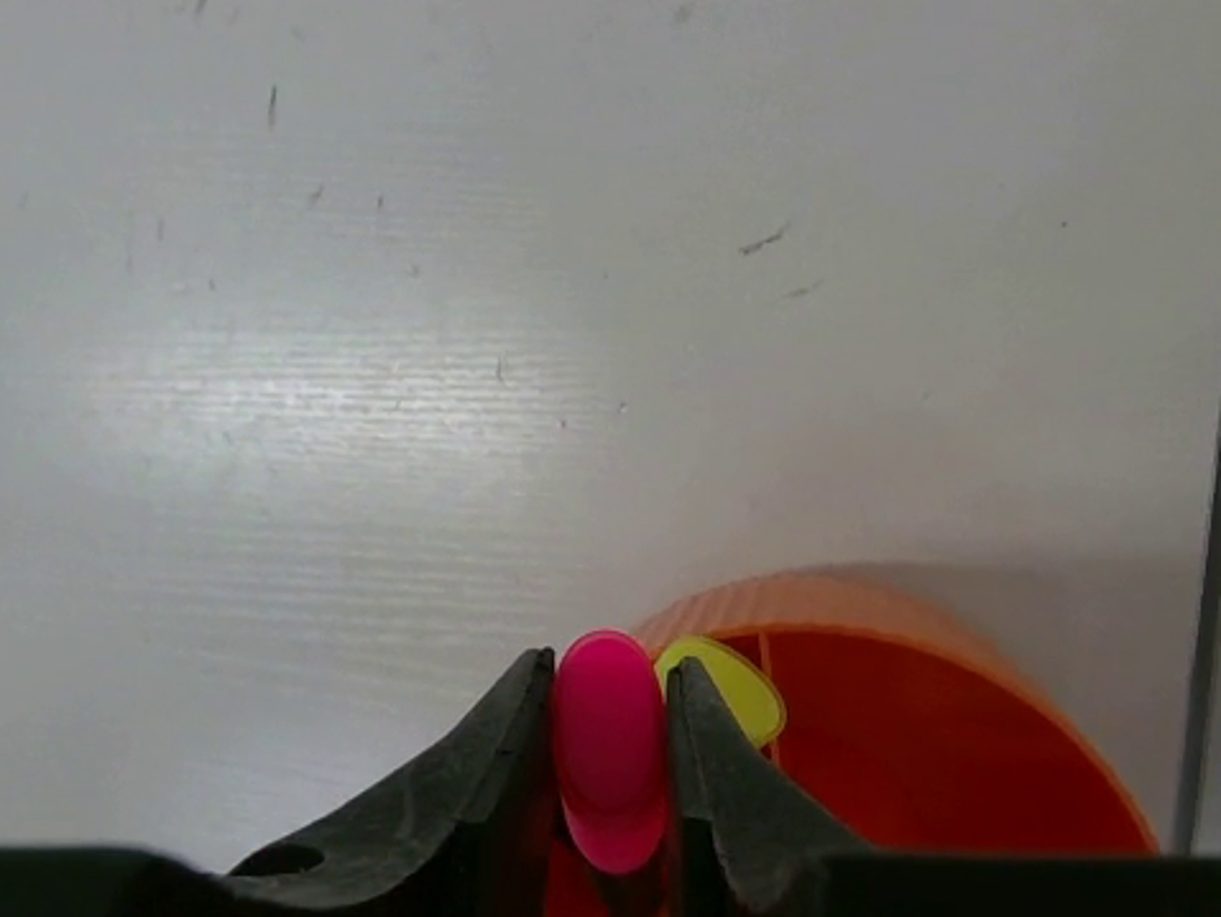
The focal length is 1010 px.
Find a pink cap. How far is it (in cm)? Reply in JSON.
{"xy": [609, 696], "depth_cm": 13.7}
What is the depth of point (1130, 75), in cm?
25.5
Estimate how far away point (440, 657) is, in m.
0.30
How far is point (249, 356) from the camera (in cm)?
30.0
